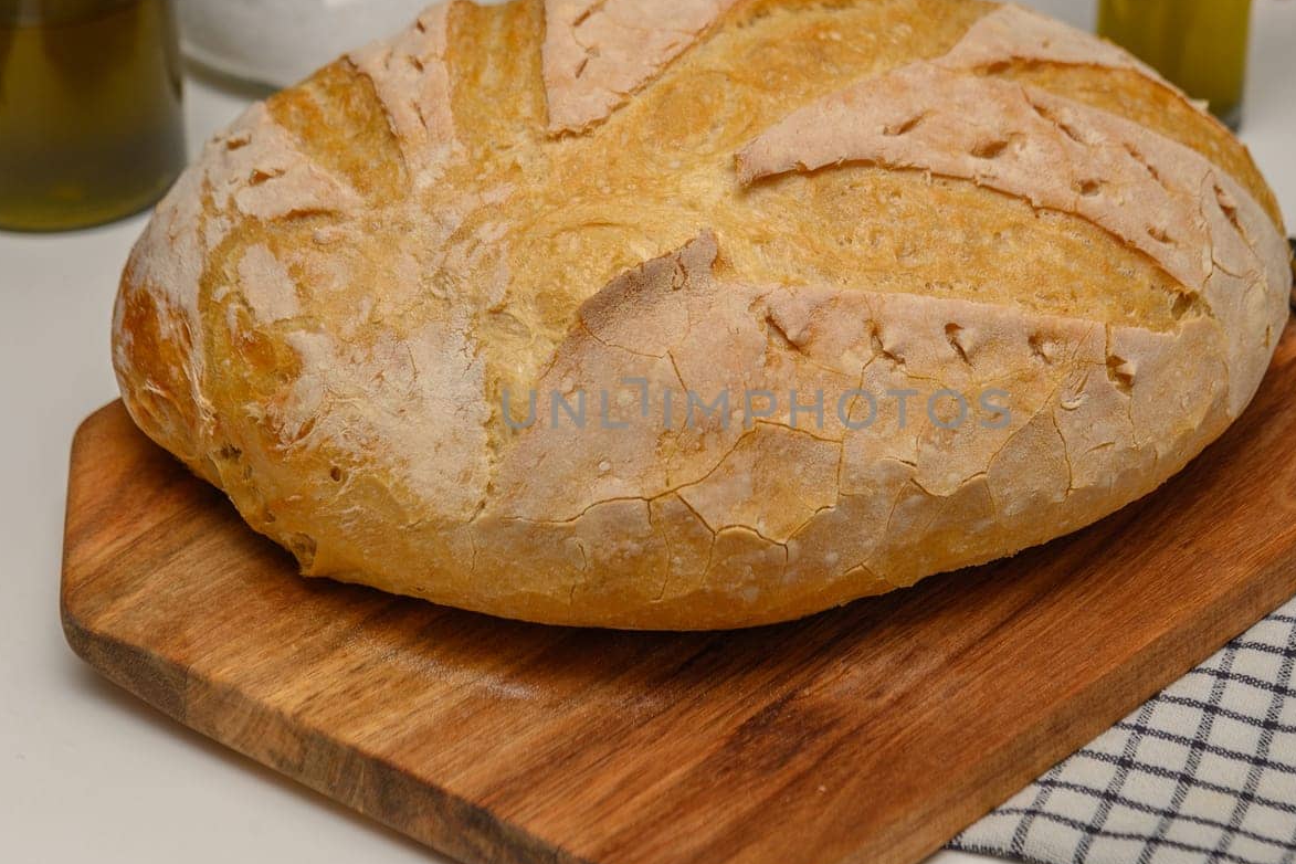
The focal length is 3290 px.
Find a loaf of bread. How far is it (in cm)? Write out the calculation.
Location: (698, 299)
Opposite edges: (115, 335), (1282, 255)
Apparent span = √((1282 - 115)² + (335 - 255)²) = 1170 px
True span ≈ 28.7 cm
Distance from the camera = focal length × true span / apparent span = 3290 × 28.7 / 1170 = 80.7 cm
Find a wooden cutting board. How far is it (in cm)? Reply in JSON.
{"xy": [730, 723], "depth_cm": 78.0}
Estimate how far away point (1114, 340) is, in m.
0.80
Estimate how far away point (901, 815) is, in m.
0.75
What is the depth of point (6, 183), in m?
1.00
